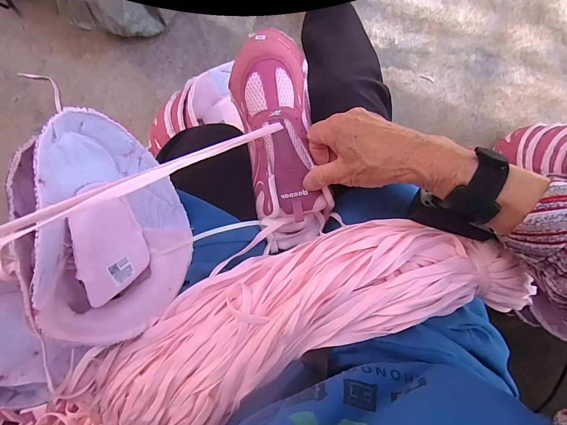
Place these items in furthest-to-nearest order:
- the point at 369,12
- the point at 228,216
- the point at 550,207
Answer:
the point at 369,12 → the point at 228,216 → the point at 550,207

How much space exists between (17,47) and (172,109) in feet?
1.588

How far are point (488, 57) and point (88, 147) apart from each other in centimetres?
82.0

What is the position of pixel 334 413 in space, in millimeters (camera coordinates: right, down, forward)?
(35, 138, 228)

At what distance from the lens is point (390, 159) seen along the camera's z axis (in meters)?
0.271

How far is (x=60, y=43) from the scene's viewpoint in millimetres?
721

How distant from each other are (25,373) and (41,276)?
13.0 cm

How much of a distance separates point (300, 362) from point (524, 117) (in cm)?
76.1

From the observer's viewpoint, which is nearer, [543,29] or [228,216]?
[228,216]

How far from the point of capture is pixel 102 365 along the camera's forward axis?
33.9 cm

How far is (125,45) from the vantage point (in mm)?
723

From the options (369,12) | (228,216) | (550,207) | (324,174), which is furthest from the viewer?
(369,12)

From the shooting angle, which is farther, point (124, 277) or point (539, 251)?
point (124, 277)

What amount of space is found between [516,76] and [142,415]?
0.921 metres

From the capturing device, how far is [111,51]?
72.5 centimetres

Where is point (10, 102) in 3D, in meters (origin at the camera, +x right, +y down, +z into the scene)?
(-0.596, -0.241, 0.726)

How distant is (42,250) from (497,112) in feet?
2.817

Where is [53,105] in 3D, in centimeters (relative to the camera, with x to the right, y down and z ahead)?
(-50.8, -23.6, 73.3)

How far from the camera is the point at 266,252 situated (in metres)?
0.380

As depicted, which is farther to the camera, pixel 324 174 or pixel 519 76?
pixel 519 76

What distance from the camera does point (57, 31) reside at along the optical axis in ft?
2.356

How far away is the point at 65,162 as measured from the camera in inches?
11.44

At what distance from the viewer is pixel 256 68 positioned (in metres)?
0.337
